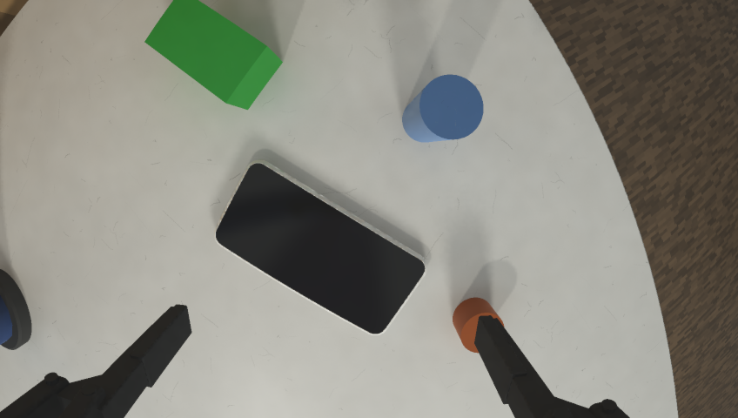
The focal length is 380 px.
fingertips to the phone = 12.6cm
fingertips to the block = 17.2cm
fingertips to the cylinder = 10.6cm
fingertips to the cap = 14.2cm
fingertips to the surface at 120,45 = 27.4cm
